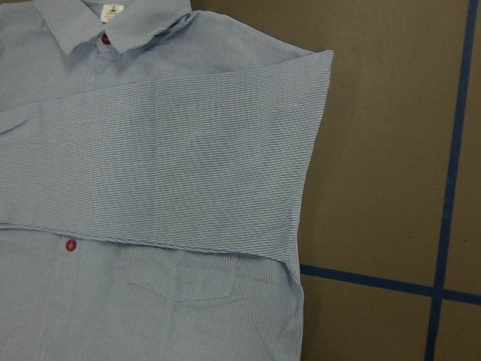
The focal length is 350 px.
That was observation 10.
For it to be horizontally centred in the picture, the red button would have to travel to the right.
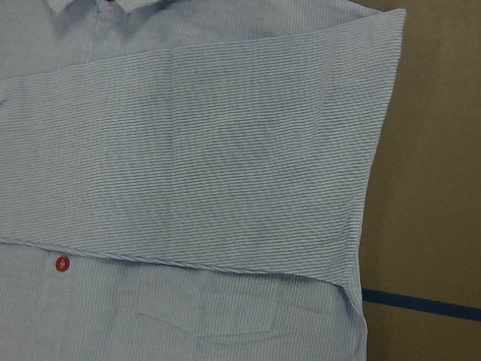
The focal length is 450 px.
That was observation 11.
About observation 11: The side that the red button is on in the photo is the left.
